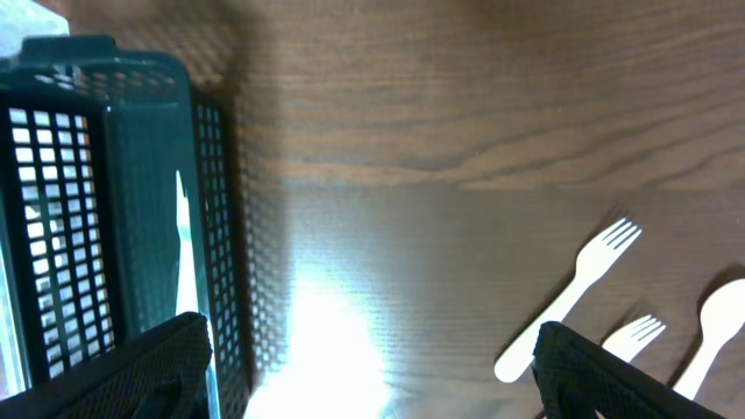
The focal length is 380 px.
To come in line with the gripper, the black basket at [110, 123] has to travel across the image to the right.
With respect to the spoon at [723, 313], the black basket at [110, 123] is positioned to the left in the frame.
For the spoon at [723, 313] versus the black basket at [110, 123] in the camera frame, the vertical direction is down.
